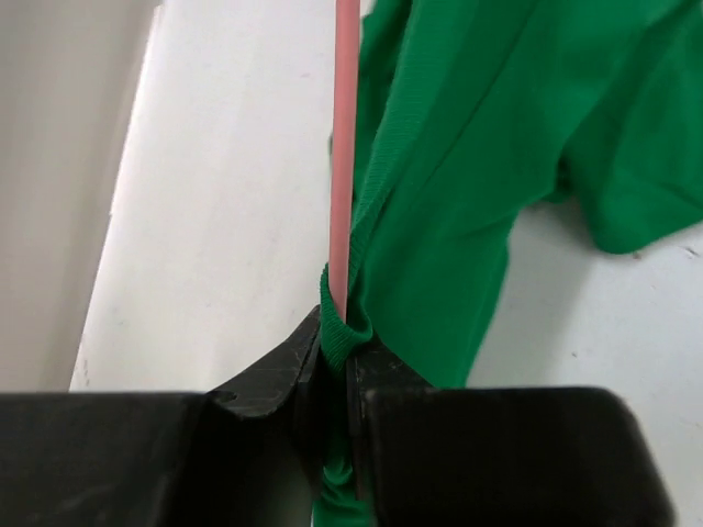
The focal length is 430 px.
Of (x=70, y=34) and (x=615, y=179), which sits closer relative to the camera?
(x=615, y=179)

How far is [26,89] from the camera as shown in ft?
1.338

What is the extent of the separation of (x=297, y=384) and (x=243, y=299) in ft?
1.073

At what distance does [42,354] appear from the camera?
19.89 inches

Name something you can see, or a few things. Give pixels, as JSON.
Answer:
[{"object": "pink hanger wire", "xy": [345, 132]}]

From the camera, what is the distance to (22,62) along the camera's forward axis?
15.69 inches

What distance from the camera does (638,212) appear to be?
0.243m

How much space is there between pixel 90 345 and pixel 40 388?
91 millimetres

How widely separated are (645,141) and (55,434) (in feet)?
0.927

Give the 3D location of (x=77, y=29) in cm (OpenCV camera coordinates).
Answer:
(-27.7, -24.1, 42.5)

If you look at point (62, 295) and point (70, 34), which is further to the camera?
point (62, 295)

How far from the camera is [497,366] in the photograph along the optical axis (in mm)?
291

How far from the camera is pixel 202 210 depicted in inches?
16.58

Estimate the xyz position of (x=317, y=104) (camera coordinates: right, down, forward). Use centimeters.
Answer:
(-3.1, -13.9, 36.1)

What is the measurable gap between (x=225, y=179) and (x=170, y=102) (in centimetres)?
11.8

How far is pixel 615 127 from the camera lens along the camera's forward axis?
23.3cm

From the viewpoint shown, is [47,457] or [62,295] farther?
[62,295]

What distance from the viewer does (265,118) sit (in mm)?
387
